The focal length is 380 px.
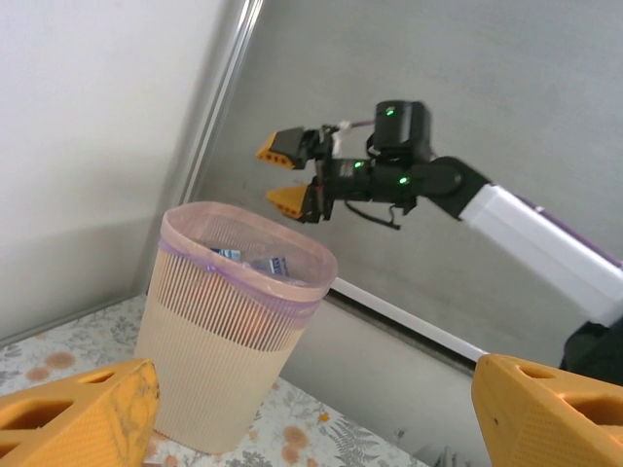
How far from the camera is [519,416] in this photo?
0.07m

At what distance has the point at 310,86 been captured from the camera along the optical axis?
795 mm

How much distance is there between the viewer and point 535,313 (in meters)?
0.72

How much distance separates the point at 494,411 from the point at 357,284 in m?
0.75

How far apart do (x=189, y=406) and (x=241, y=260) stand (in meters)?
0.24

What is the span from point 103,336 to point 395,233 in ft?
1.93

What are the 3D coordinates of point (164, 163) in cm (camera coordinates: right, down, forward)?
(-31.1, -15.2, 83.4)

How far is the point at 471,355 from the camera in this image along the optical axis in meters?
0.77

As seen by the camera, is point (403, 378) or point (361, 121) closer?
point (361, 121)

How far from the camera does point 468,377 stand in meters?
0.79

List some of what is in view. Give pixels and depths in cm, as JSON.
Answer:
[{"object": "bin", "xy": [223, 341], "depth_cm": 48.6}]

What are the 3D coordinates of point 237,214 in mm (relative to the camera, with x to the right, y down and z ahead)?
(-125, -34, 685)

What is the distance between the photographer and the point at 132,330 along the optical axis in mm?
735

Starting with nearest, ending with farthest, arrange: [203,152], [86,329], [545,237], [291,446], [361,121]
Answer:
[545,237], [291,446], [86,329], [361,121], [203,152]

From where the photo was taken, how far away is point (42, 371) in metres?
0.57

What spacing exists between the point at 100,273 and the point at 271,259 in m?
0.39

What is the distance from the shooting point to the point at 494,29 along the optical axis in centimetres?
68.2

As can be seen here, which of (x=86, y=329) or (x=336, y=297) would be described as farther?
(x=336, y=297)
